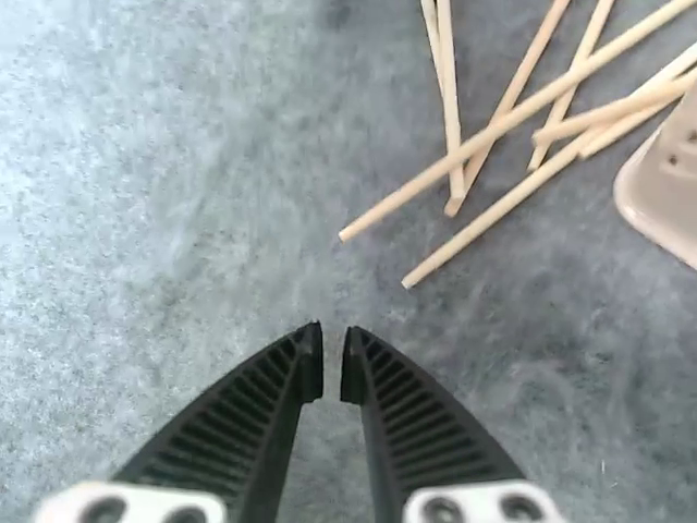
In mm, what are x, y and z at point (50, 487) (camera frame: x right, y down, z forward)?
(-150, 110, 238)

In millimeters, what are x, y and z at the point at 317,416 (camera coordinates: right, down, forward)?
(-18, 67, 214)

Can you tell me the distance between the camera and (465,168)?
0.220 m

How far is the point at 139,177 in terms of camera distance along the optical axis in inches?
10.55

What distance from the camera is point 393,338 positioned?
0.212 metres

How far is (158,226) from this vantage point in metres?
0.258

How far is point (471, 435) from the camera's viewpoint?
9.4cm

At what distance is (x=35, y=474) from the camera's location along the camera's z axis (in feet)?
0.796

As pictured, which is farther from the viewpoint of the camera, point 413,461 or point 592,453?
point 592,453

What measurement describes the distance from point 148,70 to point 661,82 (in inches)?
10.32

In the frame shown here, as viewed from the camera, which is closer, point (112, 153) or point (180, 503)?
point (180, 503)

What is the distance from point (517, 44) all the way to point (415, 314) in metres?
0.137

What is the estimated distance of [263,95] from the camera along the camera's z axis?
0.259 meters

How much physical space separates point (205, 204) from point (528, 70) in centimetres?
16.9

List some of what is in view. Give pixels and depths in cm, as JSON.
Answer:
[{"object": "loose chopsticks", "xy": [513, 108], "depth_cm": 22.5}, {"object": "basket", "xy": [661, 202], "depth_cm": 17.4}]

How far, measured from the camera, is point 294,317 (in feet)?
0.742

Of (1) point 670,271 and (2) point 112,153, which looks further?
(2) point 112,153

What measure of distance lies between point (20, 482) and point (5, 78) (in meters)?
0.246
